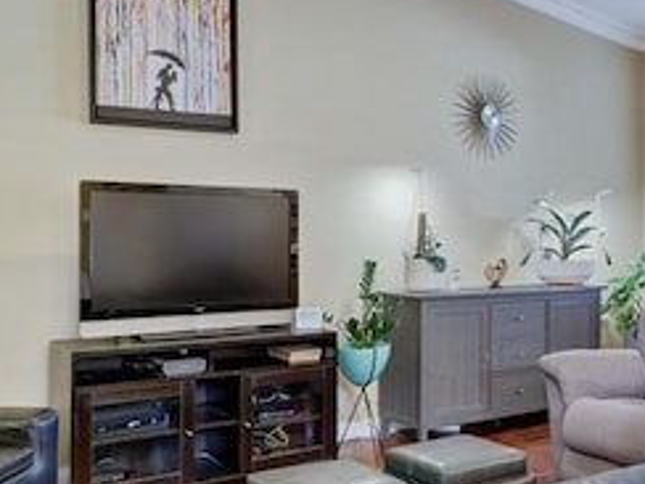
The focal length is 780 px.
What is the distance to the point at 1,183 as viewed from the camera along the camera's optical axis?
376cm

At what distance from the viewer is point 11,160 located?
3776 mm

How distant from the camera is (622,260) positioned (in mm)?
5778

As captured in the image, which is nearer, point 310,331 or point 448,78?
point 310,331

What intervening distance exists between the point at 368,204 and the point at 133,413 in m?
1.76

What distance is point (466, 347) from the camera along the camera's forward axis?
4.43 meters

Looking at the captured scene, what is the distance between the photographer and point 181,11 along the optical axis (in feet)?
13.3

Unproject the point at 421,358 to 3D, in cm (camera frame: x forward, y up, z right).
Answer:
(429, -64, 56)

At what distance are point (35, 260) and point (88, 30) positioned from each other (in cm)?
108

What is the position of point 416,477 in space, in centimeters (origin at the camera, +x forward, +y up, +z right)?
(266, -81, 33)

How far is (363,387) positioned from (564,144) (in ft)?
7.79

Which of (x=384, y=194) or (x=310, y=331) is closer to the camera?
(x=310, y=331)

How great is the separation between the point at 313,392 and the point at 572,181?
2731 mm

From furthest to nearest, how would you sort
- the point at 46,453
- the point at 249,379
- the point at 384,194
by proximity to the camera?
the point at 384,194 → the point at 249,379 → the point at 46,453

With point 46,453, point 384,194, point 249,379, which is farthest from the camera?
point 384,194

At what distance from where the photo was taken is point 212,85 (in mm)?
4149

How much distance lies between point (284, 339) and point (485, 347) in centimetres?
129

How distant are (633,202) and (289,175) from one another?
3002 mm

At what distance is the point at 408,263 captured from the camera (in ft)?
15.4

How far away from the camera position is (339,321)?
4523 millimetres

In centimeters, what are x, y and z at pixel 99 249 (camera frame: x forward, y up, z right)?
(378, -4, -95)

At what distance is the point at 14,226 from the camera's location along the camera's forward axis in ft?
12.4
